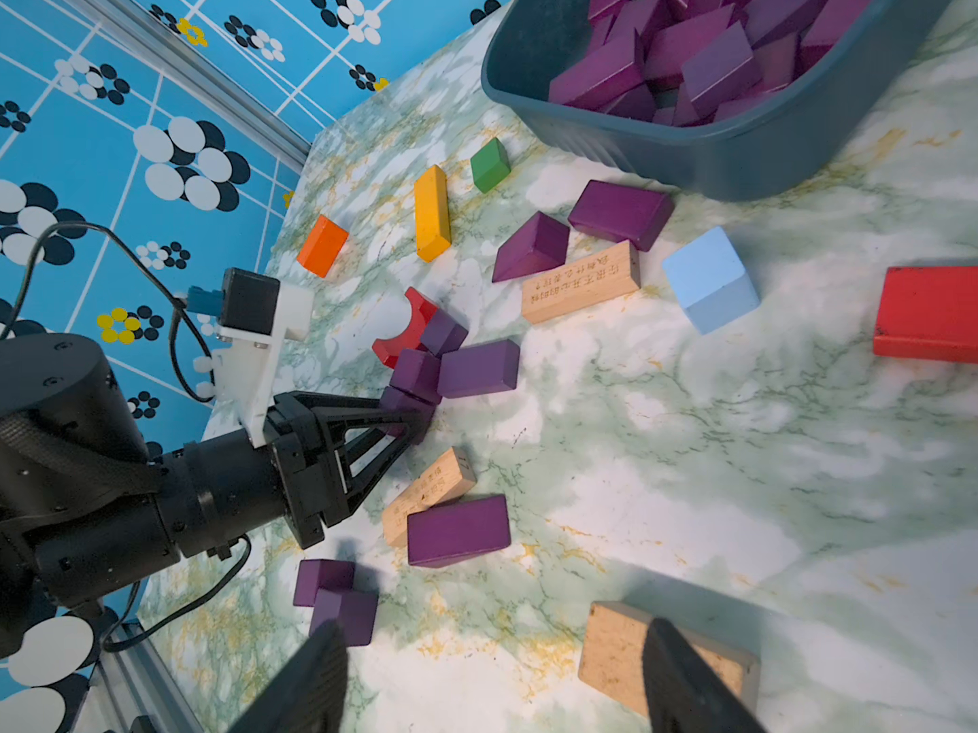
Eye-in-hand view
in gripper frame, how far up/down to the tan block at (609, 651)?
Move the gripper 8.1 cm down.
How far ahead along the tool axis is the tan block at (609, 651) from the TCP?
I'd say 5.5 cm.
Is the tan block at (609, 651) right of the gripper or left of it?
Right, no doubt.
